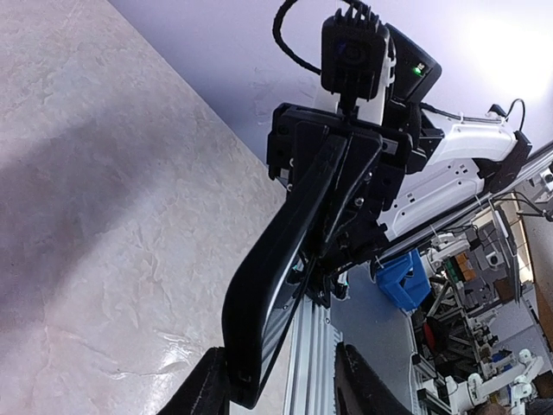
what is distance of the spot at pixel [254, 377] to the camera 9 cm
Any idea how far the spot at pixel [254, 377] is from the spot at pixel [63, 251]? 22 cm
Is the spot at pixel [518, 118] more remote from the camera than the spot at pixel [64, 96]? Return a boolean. true
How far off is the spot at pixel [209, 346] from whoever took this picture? 29 cm
